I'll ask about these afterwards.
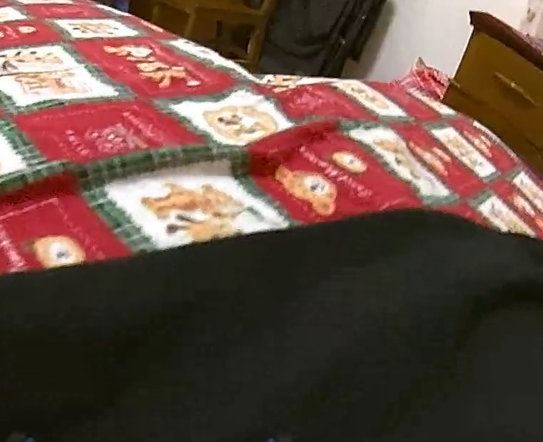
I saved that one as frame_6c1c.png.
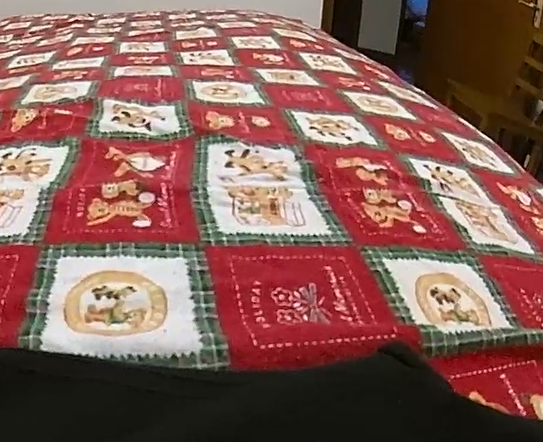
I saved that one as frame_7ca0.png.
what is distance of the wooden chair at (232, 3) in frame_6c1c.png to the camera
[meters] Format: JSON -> {"value_m": 1.873}
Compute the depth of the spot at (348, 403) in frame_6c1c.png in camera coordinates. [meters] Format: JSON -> {"value_m": 0.134}
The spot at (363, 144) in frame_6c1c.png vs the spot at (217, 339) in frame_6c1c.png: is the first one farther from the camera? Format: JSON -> {"value": true}
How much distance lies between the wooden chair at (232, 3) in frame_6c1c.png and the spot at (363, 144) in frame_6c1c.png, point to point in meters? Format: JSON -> {"value_m": 1.849}
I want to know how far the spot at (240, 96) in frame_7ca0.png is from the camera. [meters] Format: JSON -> {"value_m": 0.485}
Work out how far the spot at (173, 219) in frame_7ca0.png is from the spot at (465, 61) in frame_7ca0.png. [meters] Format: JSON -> {"value_m": 2.489}
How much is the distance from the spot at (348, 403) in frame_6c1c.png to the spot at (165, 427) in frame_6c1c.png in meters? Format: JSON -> {"value_m": 0.062}
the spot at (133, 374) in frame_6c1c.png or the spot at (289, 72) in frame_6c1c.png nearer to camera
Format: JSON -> {"value": "spot at (133, 374) in frame_6c1c.png"}
